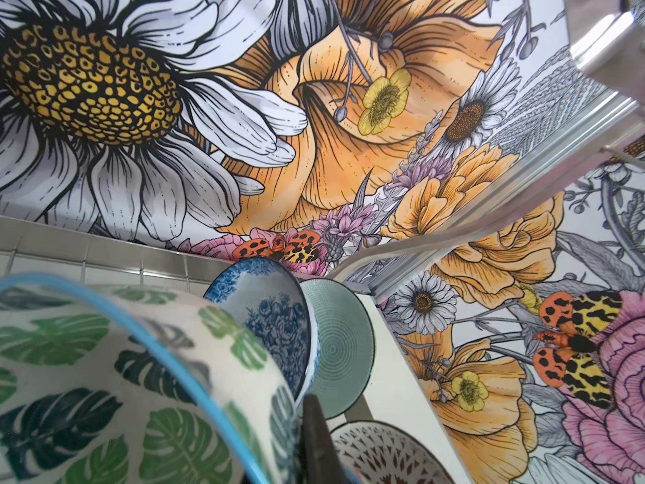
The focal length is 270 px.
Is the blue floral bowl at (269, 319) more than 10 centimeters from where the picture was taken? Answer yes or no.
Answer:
Yes.
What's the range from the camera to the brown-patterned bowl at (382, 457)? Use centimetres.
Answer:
21.6 centimeters.
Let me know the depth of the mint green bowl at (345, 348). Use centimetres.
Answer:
23.0 centimeters.
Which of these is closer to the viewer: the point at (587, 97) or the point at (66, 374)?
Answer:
The point at (66, 374).
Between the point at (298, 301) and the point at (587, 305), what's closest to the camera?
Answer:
The point at (298, 301).
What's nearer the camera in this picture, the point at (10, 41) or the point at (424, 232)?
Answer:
The point at (10, 41).
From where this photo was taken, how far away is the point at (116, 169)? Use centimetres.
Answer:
22.4 centimeters.
